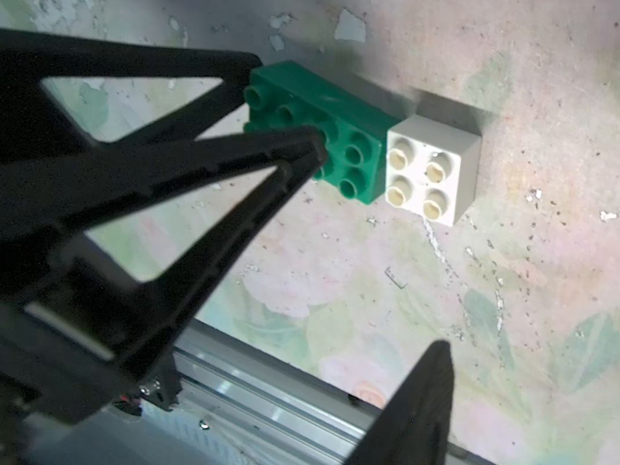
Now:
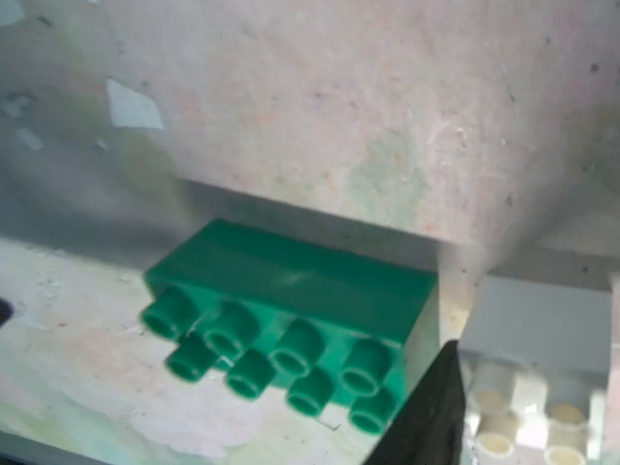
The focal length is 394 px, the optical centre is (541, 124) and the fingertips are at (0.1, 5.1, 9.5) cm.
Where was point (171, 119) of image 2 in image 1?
[371, 36]
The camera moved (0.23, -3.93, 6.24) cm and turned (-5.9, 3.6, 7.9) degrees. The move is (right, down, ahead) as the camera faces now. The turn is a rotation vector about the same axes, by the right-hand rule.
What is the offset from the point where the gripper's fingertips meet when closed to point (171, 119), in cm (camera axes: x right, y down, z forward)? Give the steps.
Match in image 1: (371, 36)
Lens distortion: small
With the camera's turn undone = (371, 36) rotated by (5.9, -3.6, -7.9) degrees = (322, 17)
Disparity in x = 322 − 171 = 151 px
Pixels from centre = 322 − 541 = -219 px
Depth = (focal length × move right − pixels from centre × move ahead) / disparity = (394 × 0.23 − (-219) × 6.24) / 151 = (90.62 − (-1366.56)) / 151 = 1457.18 / 151 = 9.7 cm
Right of the camera = (x − centre x) × depth / focal length = (171 − 541) × 9.7 / 394 = -9.1 cm
Down from the camera = (y − centre y) × depth / focal length = (119 − 124) × 9.7 / 394 = -0.1 cm
Offset = (right, down, depth) − fingertips = (-9.1, -0.1, 9.7) − (0.1, 5.1, 9.5) = (-9.2, -5.2, 0.2) cm
Would the fingertips close on that exact spot? no
